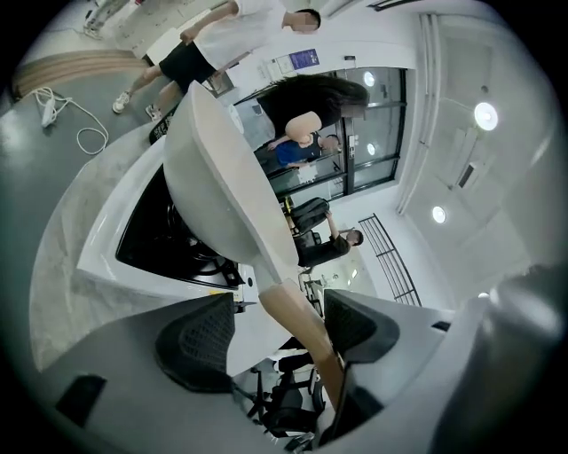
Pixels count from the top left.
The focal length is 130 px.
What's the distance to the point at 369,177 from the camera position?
3.267 m

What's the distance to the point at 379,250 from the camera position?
3.346 m

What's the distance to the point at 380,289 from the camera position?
2.861 m

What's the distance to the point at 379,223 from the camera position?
3.665 m

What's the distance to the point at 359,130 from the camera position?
2.317 m

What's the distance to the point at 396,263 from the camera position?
2.976 m

